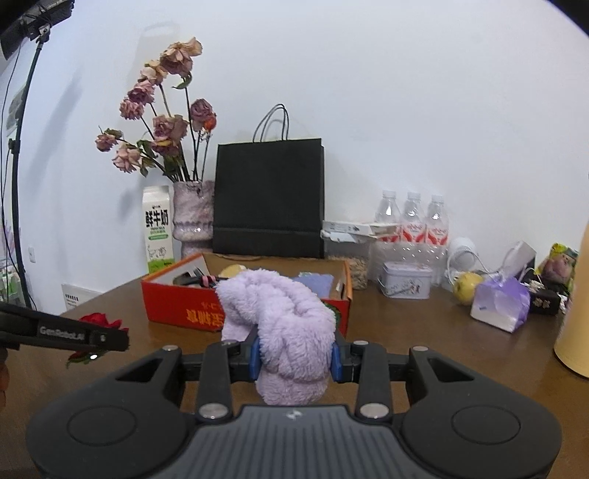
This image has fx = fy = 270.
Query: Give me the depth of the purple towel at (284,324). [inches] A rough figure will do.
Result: It's about 5 in away.
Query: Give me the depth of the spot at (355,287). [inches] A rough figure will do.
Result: It's about 24 in away.
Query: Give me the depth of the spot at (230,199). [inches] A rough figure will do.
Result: It's about 24 in away.
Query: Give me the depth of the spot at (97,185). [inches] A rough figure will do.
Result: It's about 32 in away.
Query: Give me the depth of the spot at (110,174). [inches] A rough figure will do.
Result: It's about 31 in away.
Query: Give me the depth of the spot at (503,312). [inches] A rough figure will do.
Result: It's about 15 in away.
